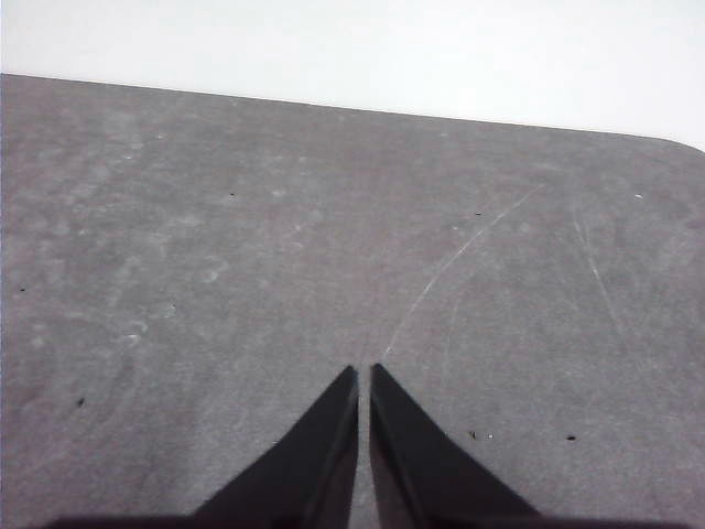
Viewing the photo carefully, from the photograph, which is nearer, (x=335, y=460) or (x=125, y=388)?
(x=335, y=460)

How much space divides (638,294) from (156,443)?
349 mm

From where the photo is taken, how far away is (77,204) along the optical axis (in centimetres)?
40.2

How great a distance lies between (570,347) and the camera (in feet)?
1.064

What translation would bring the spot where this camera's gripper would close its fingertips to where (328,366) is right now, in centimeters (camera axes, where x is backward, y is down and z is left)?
(-16.4, 3.0, 2.0)

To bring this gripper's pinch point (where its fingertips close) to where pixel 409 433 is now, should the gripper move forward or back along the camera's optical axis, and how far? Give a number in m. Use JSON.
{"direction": "back", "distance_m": 0.036}

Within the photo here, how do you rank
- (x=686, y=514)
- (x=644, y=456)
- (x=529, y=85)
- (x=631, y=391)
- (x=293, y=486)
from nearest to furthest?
1. (x=293, y=486)
2. (x=686, y=514)
3. (x=644, y=456)
4. (x=631, y=391)
5. (x=529, y=85)

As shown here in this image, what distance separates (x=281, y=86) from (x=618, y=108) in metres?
0.466

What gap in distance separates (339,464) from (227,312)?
24.0cm

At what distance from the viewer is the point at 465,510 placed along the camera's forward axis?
67 mm

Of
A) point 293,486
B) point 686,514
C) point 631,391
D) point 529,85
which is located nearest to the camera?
point 293,486

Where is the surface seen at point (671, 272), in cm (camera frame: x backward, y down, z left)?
(-41.8, 0.8, -26.0)

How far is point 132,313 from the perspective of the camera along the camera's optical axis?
0.304 m

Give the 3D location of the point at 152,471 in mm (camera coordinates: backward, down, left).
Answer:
(-222, 93, 93)

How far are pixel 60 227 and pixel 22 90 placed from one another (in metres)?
0.354

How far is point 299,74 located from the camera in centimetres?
66.9

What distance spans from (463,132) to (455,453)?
2.077 ft

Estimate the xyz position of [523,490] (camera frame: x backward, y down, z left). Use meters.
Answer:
(-0.235, 0.108, -0.077)

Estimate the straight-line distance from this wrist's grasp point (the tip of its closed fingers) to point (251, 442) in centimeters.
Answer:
14.0

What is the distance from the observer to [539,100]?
2.251 ft

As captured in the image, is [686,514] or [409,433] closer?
[409,433]

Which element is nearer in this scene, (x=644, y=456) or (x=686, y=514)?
(x=686, y=514)

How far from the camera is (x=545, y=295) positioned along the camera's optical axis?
0.370m

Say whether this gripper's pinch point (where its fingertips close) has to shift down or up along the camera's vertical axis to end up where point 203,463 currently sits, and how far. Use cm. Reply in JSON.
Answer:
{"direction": "down", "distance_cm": 6.2}

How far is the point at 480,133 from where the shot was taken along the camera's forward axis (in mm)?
671

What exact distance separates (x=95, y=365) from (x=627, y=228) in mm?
458

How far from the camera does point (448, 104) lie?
2.265ft
